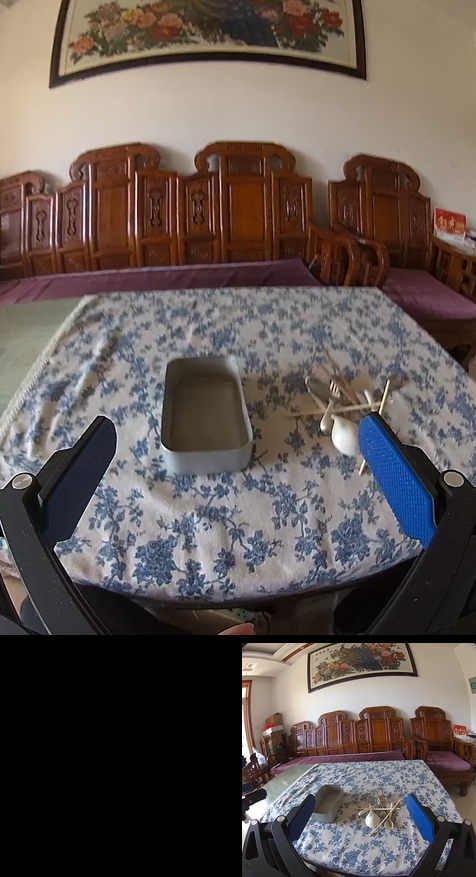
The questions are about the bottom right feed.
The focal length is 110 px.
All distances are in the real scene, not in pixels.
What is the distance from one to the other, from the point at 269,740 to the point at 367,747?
1855 millimetres

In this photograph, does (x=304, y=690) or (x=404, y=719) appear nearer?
(x=404, y=719)

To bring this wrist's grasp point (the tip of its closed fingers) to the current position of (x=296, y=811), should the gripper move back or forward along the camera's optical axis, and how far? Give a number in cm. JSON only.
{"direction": "back", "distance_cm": 5.1}

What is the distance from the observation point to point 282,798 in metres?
0.548

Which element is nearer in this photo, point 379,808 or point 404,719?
point 379,808

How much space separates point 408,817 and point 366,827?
0.542ft

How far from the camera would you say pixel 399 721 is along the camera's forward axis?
4.627 ft

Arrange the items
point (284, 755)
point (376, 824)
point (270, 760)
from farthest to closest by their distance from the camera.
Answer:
point (284, 755) → point (270, 760) → point (376, 824)

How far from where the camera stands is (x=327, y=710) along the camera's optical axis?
64.67 inches

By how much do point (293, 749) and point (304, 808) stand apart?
2.208 meters

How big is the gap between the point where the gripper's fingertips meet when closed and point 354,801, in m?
0.401

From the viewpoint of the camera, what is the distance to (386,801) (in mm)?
468

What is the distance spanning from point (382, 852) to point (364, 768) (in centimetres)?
63.3

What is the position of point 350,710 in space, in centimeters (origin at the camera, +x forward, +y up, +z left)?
(157.0, 75.3, 12.7)

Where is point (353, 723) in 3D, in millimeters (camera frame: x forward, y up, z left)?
(1570, 536, 76)

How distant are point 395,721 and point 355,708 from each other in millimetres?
615

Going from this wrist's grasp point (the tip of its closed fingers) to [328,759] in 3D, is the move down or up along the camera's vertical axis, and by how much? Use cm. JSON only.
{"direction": "up", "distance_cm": 5.0}

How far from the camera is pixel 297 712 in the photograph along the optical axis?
1753 mm

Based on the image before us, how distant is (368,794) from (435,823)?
0.495 meters

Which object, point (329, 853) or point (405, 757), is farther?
point (405, 757)

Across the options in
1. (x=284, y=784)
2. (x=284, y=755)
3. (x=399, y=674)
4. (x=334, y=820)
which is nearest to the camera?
(x=334, y=820)

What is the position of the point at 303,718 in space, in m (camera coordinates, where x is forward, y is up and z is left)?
(1.773, 0.776, 1.028)

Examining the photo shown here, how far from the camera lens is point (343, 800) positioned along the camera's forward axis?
0.516 m

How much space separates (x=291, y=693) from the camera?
1649 millimetres

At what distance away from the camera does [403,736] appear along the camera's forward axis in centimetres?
137.4

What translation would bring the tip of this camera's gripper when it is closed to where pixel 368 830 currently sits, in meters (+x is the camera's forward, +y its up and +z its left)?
(0.205, -0.208, -0.029)

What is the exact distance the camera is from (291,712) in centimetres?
178.3
